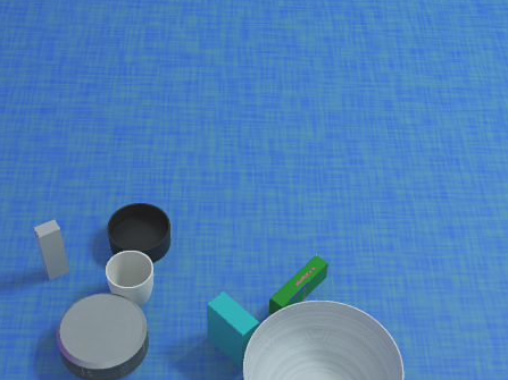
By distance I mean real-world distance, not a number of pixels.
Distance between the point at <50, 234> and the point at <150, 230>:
0.12 meters
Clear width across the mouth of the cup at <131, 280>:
0.04 meters
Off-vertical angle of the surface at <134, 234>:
90 degrees
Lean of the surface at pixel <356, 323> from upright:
14 degrees
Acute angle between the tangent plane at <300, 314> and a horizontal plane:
79 degrees
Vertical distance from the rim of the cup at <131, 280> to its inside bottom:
0.04 meters
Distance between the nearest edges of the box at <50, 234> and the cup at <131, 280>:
0.05 meters
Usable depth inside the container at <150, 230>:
0.02 meters
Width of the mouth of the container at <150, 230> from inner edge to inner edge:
0.06 meters
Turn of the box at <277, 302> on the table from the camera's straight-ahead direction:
39 degrees
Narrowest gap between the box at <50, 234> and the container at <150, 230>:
0.05 meters
